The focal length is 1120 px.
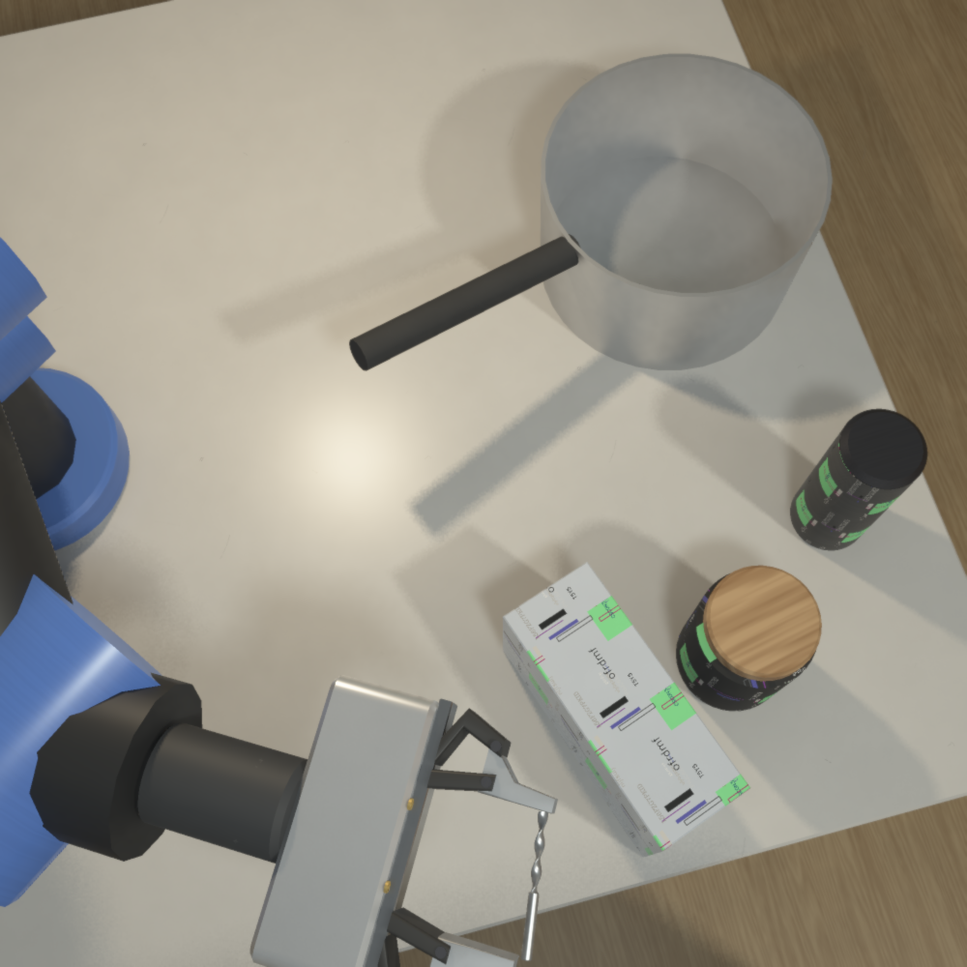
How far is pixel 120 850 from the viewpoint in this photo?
0.476m

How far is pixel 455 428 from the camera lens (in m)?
0.832

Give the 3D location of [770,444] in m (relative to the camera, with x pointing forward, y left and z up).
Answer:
(0.824, -0.211, 0.029)

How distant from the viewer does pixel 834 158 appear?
1.655 metres

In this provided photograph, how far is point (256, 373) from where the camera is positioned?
85.1cm

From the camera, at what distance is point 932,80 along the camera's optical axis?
5.580ft

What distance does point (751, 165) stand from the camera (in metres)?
0.873

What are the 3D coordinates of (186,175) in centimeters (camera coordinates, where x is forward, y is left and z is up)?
(91.4, 24.3, 25.2)

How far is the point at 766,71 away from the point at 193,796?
61.41 inches

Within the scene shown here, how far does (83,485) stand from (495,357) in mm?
313

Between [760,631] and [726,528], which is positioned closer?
[760,631]

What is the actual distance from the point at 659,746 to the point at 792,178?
0.440m

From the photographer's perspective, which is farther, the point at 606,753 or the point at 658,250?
the point at 658,250

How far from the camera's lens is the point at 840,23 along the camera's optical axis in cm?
174.2

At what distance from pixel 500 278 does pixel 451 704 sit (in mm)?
341

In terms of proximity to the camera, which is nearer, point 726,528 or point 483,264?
point 726,528

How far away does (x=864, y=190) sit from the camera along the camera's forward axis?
1.634 meters
